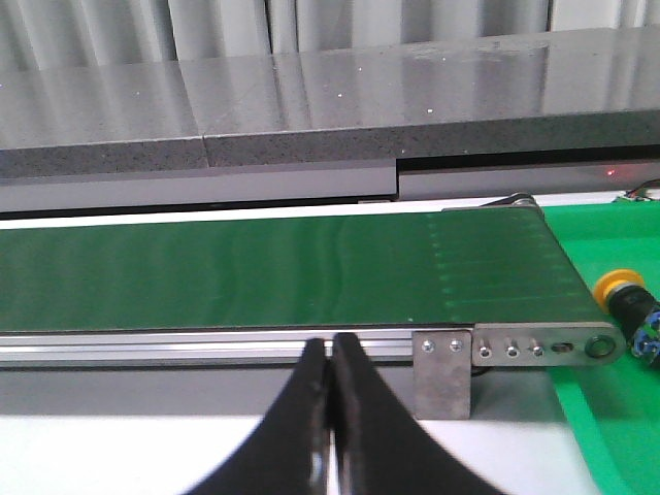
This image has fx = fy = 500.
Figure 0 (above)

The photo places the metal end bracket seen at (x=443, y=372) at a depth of 11.7 in.
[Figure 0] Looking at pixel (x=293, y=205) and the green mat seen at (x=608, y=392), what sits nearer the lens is the green mat seen at (x=608, y=392).
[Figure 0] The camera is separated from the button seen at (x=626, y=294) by 13.8 in.
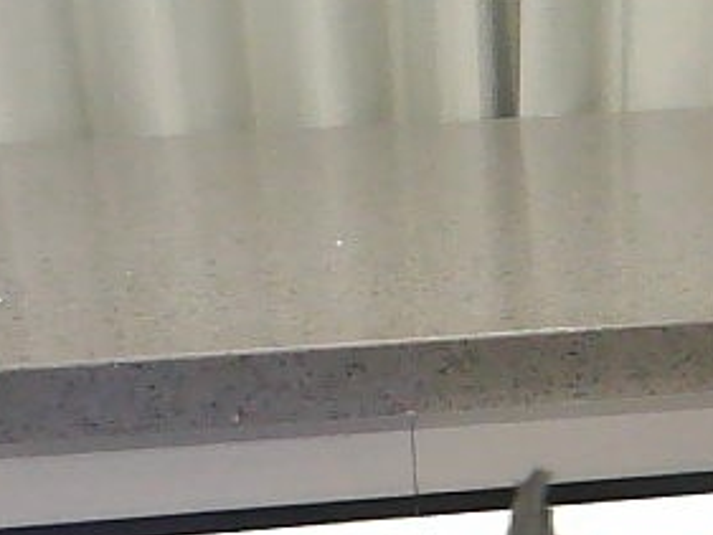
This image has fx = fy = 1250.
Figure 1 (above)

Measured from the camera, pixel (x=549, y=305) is 24.6 in away.
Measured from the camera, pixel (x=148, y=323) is 25.4 in away.
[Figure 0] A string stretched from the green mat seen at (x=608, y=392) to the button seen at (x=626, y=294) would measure 2.9 in.
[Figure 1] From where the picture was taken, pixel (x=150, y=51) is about 45.1 in away.
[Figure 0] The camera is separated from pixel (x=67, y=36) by 46.3 in.
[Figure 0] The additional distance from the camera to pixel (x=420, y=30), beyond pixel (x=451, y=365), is 31.9 in.
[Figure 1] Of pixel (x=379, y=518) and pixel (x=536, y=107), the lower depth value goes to pixel (x=379, y=518).
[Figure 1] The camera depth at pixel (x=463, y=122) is 44.9 in.
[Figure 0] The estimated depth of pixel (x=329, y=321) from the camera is 11.9 in.
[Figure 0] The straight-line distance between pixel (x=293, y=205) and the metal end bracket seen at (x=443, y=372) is 14.4 in.
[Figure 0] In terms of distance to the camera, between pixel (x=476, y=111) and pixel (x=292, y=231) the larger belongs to pixel (x=476, y=111).
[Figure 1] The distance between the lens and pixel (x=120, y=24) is 44.8 in.
